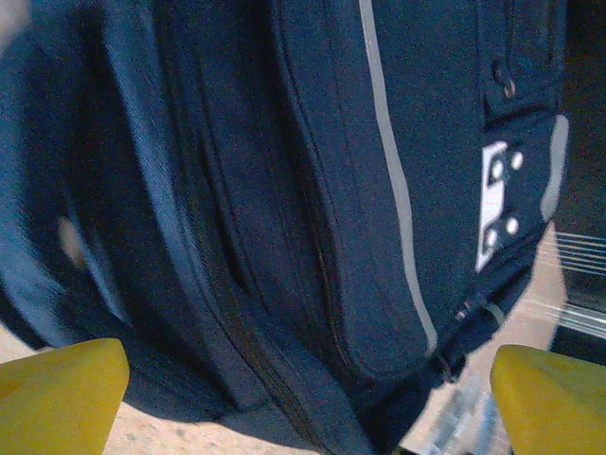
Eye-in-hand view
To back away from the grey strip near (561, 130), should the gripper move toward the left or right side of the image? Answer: left
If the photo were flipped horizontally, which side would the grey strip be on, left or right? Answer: left
